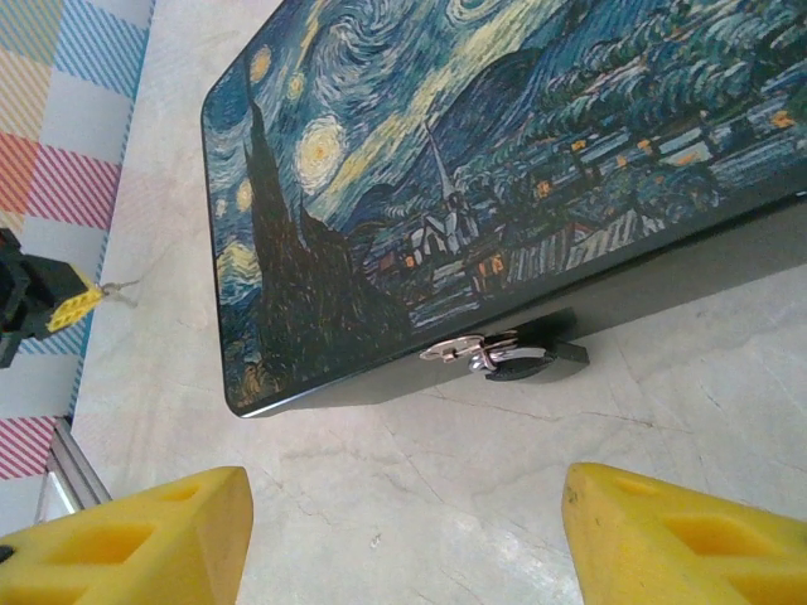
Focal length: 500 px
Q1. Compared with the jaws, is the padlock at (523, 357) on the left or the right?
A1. Aligning the TCP with the padlock at (523, 357) requires a shift to the right.

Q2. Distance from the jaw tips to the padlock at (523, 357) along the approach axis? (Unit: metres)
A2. The along-axis distance from the fingertips to the padlock at (523, 357) works out to 0.084 metres.

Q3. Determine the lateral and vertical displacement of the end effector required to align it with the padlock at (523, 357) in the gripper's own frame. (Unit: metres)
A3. In the end effector's frame, pointing the fingers straight at the padlock at (523, 357) calls for a shift of 0.044 metres to the right and 0.024 metres down.

